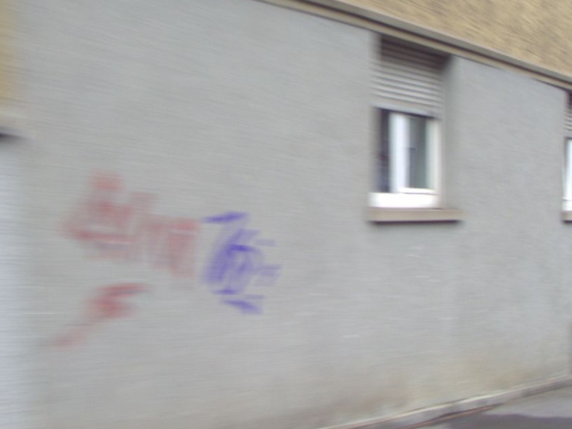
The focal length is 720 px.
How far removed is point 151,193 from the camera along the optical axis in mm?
4376

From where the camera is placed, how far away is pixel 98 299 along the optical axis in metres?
4.10

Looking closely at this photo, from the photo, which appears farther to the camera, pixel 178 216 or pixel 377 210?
pixel 377 210

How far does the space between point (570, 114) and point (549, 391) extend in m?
3.30

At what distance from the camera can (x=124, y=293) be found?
13.9ft

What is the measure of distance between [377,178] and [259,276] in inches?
93.2

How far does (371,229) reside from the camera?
19.6 ft

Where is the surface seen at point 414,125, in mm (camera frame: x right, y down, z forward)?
(1214, -802, 7115)

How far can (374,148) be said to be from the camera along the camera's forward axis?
689cm

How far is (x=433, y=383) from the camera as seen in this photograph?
6.58m

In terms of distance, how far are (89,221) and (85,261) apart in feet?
0.72

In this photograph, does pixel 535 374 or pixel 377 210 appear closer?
pixel 377 210

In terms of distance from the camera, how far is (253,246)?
16.4 ft

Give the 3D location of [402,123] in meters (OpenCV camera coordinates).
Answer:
(1.09, -0.82, 7.08)

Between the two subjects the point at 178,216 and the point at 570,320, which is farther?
the point at 570,320

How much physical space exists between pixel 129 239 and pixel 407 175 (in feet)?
12.1

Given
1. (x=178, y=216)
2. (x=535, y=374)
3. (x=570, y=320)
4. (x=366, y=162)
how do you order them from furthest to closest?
(x=570, y=320)
(x=535, y=374)
(x=366, y=162)
(x=178, y=216)

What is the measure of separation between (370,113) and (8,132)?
307 centimetres

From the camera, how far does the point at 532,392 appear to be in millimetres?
7879

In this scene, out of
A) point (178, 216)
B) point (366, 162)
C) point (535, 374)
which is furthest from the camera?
point (535, 374)

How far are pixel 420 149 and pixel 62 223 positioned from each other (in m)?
4.22

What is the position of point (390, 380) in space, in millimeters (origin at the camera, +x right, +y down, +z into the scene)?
(879, 1354, 6098)

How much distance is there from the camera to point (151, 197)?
4381mm
